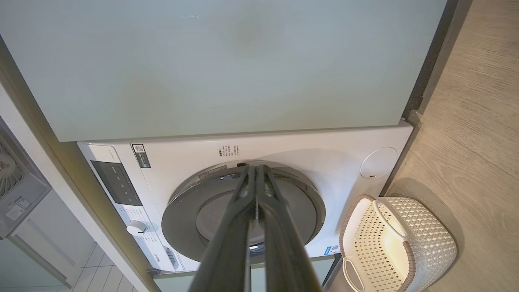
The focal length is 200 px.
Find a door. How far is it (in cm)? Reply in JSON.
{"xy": [195, 203], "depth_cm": 51.1}
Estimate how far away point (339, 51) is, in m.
0.37
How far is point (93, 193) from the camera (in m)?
0.50
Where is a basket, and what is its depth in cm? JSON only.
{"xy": [429, 243], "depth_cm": 39.8}
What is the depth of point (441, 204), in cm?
45.3
